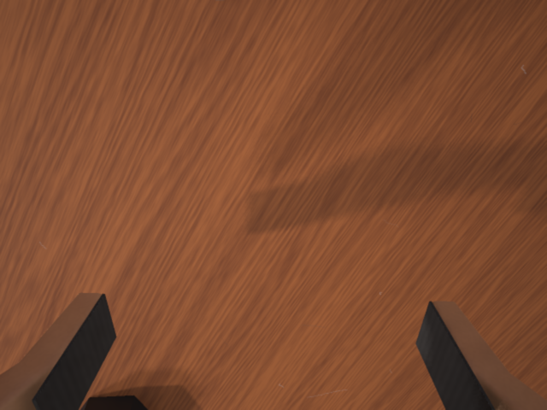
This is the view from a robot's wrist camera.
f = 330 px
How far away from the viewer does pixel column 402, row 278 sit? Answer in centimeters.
17.2
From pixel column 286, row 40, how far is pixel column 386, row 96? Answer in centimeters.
4.6
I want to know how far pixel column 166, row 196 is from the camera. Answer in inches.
5.4
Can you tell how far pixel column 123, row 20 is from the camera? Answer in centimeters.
11.1
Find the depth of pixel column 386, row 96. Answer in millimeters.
134
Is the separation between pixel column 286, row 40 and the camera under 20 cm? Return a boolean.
True
